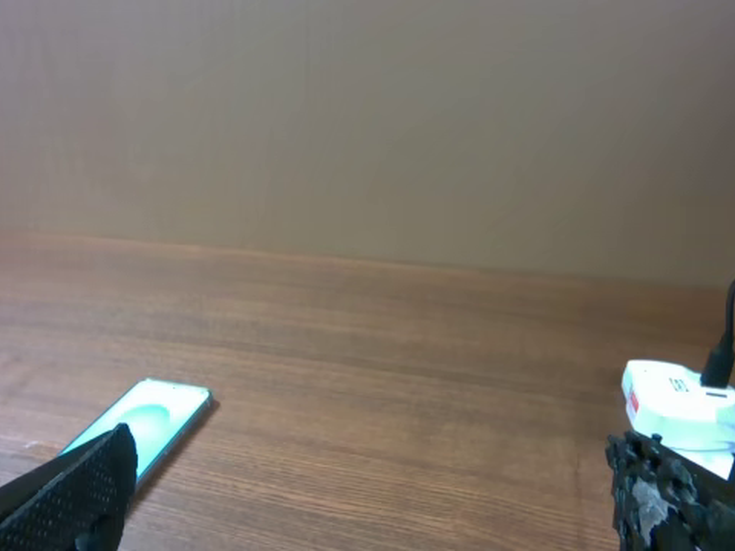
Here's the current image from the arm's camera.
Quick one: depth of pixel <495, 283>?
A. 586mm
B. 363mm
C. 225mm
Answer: A. 586mm
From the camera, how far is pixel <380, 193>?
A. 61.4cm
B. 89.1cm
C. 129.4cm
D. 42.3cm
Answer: A. 61.4cm
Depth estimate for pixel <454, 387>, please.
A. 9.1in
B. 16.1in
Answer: B. 16.1in
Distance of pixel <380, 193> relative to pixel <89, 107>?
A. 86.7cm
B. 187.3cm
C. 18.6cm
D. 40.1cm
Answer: D. 40.1cm
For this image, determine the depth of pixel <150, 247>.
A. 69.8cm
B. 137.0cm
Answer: A. 69.8cm
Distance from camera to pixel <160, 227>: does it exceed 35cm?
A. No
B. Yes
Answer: B. Yes
